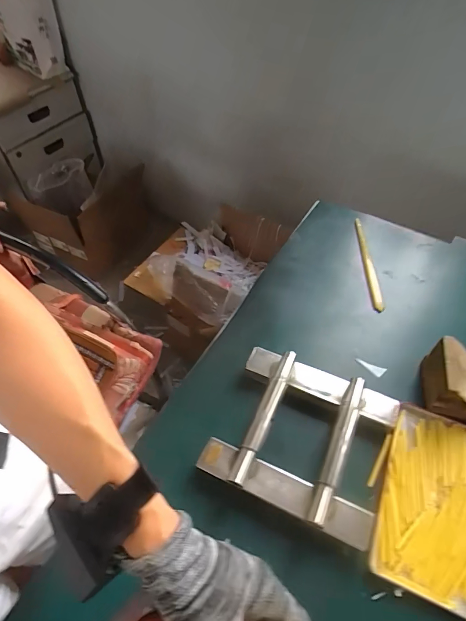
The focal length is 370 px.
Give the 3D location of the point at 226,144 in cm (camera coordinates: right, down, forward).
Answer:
(-2.3, -57.9, 129.9)

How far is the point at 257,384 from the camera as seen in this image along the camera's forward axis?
0.51 metres

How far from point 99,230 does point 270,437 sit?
4.877ft

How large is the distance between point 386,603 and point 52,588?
1.251 feet

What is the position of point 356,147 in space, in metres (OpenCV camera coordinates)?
(0.440, -0.581, 1.326)

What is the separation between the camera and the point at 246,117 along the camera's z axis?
1.12m

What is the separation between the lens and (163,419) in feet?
1.66

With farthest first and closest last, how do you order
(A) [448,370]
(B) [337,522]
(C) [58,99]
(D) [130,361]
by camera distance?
(C) [58,99] > (D) [130,361] > (A) [448,370] > (B) [337,522]

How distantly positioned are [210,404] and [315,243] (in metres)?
0.34

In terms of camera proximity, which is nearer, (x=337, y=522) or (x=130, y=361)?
(x=337, y=522)

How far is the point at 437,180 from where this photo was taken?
4.657ft

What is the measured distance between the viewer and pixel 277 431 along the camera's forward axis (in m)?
0.47

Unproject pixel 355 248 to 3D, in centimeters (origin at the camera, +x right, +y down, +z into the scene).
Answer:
(21.7, -11.0, 65.9)

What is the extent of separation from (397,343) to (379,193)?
1237 mm

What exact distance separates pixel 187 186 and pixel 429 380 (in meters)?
1.30

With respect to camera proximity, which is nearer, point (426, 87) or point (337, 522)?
point (337, 522)

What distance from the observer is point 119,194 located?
1.62 metres

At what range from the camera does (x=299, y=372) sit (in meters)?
0.50

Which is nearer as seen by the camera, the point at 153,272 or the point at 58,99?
the point at 153,272

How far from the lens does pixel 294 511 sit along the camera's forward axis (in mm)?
400

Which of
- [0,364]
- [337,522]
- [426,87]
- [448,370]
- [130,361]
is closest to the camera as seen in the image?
[0,364]

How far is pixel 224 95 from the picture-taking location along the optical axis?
1.03 metres

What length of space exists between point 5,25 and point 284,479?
157.2cm
